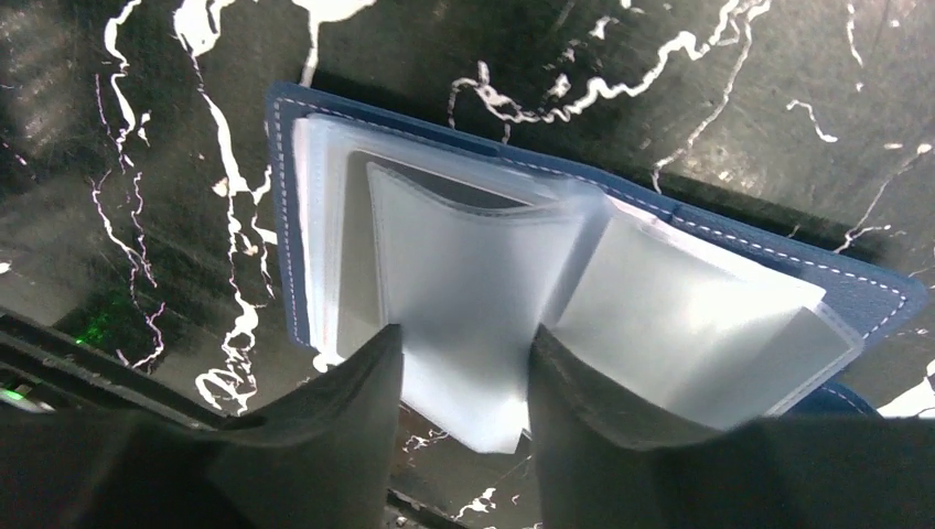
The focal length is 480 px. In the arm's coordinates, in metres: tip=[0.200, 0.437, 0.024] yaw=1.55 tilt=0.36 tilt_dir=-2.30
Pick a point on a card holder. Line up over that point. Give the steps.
Card holder: at (289, 198)
Spot straight below the gripper: (462, 330)
Offset right in the picture ≈ -0.051 m
Offset up in the picture ≈ 0.040 m
Picture right, in the arm's axes = (cos(yaw), sin(yaw)) = (cos(1.55), sin(1.55)) = (0.021, 1.000)
Picture up, in the arm's axes = (-sin(yaw), cos(yaw)) = (-1.000, 0.021)
Move = offset right × picture right + offset up × picture up = -0.051 × (0.021, 1.000) + 0.040 × (-1.000, 0.021) = (-0.041, -0.050) m
Target = tip + move = (0.200, 0.437) + (-0.041, -0.050) = (0.159, 0.387) m
Length of the move = √((-0.041)² + (-0.050)²) = 0.065 m
Already lined up (within 0.02 m)? 0.065 ≥ 0.02, so no
